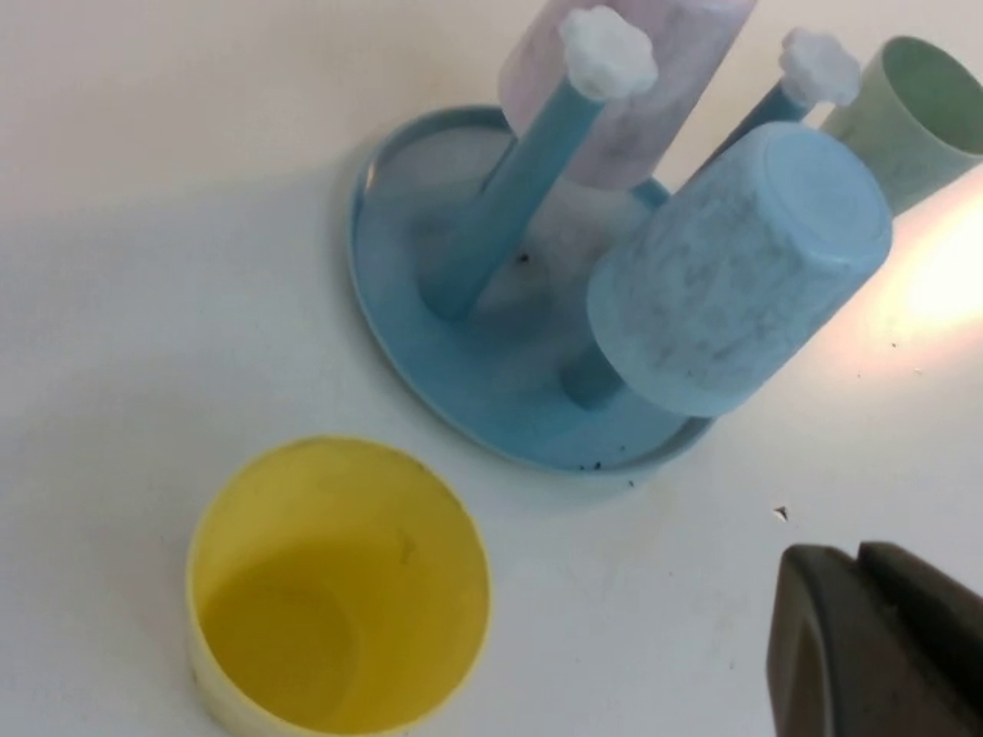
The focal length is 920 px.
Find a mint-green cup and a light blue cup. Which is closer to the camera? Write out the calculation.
Mint-green cup: at (913, 123), depth ≈ 45.2 cm
Light blue cup: at (753, 257), depth ≈ 28.5 cm
Comparison: 28.5 < 45.2
Closer: light blue cup
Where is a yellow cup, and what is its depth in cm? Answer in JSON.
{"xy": [340, 568], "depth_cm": 30.1}
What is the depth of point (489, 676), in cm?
32.7
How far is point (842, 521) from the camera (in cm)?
42.5
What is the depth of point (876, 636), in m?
0.087
